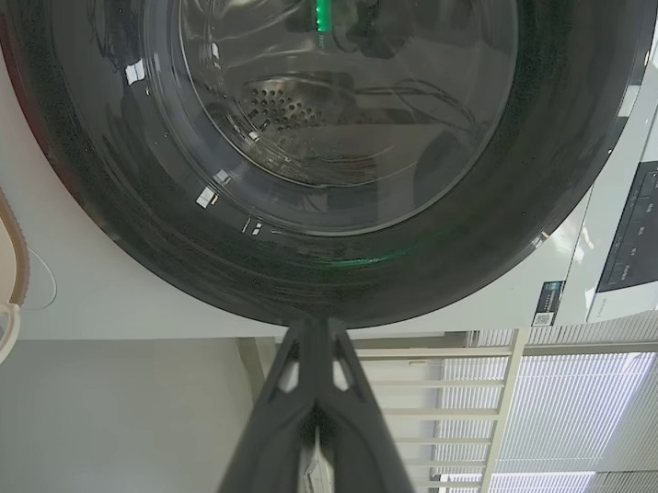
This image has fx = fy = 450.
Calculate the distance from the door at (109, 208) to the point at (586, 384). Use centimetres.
around 221.0 cm
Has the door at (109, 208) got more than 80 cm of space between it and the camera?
no
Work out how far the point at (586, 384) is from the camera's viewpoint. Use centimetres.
around 199.4 cm
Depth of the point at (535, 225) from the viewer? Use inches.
around 15.7 in
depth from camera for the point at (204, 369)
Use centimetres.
around 132.3 cm
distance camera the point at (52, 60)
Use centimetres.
around 35.4 cm
